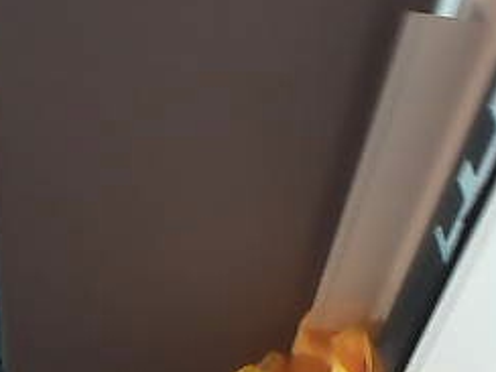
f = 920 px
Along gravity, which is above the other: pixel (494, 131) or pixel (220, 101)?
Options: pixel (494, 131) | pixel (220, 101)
pixel (220, 101)
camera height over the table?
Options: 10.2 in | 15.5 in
10.2 in
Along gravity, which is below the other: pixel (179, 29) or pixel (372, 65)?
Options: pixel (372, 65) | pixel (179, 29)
pixel (372, 65)
